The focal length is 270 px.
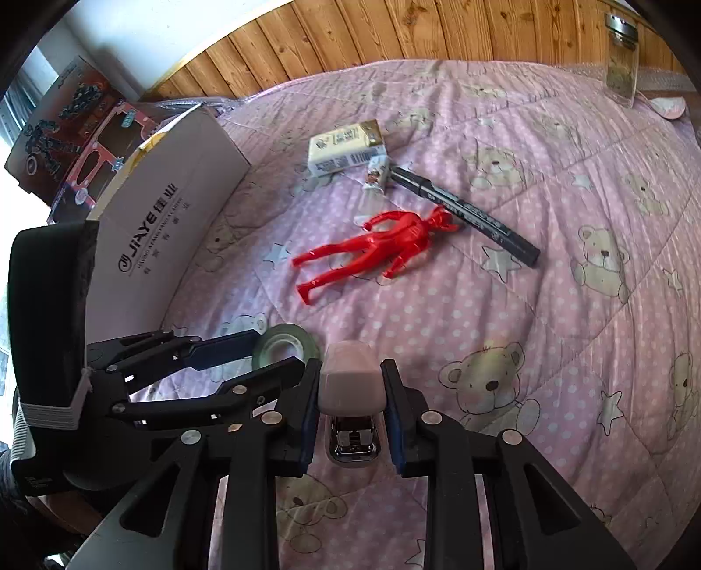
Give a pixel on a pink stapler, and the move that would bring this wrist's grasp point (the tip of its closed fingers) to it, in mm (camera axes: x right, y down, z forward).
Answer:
[350, 376], offset (-1, -8, -35)

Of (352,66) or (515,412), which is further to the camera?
(352,66)

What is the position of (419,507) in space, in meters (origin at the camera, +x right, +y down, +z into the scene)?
(0.037, 0.114, 0.110)

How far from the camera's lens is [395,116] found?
268 mm

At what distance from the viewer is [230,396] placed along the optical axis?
106 millimetres

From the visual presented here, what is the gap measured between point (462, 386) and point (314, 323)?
10.3cm

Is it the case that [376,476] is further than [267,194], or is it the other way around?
[267,194]

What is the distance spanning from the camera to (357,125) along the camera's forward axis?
0.781ft

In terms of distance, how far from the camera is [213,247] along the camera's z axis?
10.16 inches

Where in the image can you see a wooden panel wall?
(394, 31)

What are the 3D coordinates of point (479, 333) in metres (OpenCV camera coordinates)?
(0.075, 0.021, 0.143)

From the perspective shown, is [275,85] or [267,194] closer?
[267,194]

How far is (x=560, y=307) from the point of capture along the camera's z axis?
0.423 feet

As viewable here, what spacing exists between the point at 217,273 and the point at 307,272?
103mm

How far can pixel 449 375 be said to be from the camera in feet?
0.455

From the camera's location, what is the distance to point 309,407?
3.43 inches

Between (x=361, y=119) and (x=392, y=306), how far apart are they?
25.7 centimetres

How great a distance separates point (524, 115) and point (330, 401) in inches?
13.59

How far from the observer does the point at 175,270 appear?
9.96 inches
